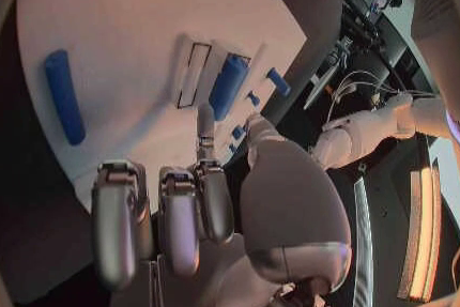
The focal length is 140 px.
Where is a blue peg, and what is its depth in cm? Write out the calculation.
Pixel: (229, 86)
Edge pixels: (215, 81), (237, 92)
Apparent span = sqrt((237 - 215)^2 + (92 - 81)^2) = 25 px
Real span ≈ 2.5 cm
Depth = focal length * real span / apparent span = 140 * 2.5 / 25 = 14.0 cm
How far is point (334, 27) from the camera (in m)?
0.33
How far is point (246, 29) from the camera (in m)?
0.13
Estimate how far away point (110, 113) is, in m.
0.09
